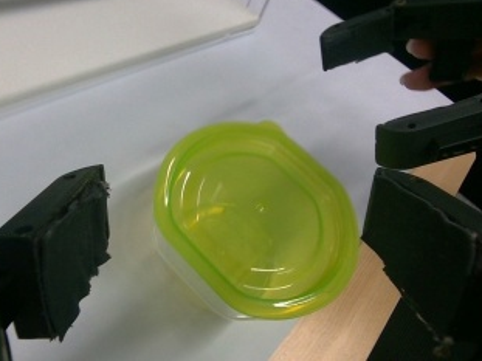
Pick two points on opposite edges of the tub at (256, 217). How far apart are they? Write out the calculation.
Physical size ≈ 10.1 cm
Edges: (175, 145), (330, 301)
Apparent size = √((330 − 175)² + (301 − 145)²) = 220 px
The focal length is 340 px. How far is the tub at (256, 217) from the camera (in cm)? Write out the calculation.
Depth = focal length × physical size / apparent size = 340 × 10.1 / 220 = 15.6 cm
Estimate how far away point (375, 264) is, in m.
0.272
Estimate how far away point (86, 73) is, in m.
0.251
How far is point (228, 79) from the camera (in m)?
0.319
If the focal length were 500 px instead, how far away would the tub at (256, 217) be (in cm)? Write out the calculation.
Depth = focal length × physical size / apparent size = 500 × 10.1 / 220 = 23.0 cm
